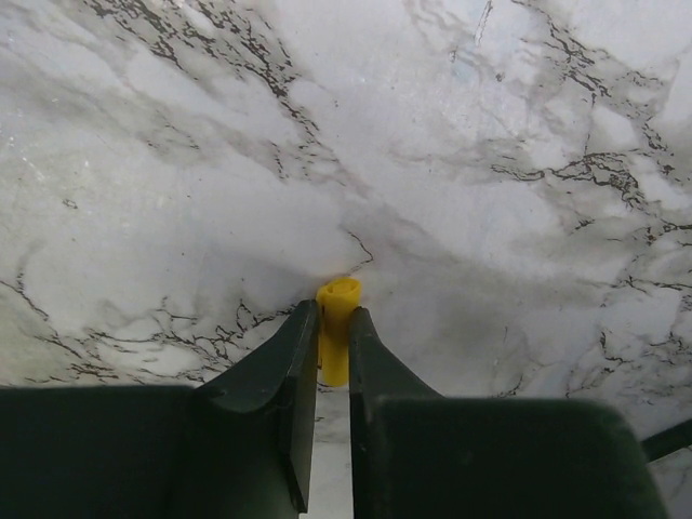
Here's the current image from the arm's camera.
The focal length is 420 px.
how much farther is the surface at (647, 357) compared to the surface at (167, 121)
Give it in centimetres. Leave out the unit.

8.6

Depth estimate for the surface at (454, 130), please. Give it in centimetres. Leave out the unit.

13.4

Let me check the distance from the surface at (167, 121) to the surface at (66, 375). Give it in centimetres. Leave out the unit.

9.5

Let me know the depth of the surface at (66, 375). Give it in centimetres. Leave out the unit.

14.5

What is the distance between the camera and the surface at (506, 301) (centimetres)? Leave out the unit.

16.9

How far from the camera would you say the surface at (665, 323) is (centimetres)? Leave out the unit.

19.5

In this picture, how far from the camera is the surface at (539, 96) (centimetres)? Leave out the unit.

13.5

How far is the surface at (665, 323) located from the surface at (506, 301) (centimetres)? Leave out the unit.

8.9

